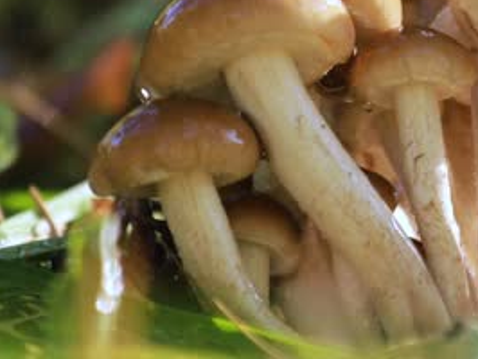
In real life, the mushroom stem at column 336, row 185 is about 7.3 centimeters long.
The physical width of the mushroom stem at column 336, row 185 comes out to 1.5 centimeters.
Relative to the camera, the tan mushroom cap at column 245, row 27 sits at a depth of 35.8 centimeters.
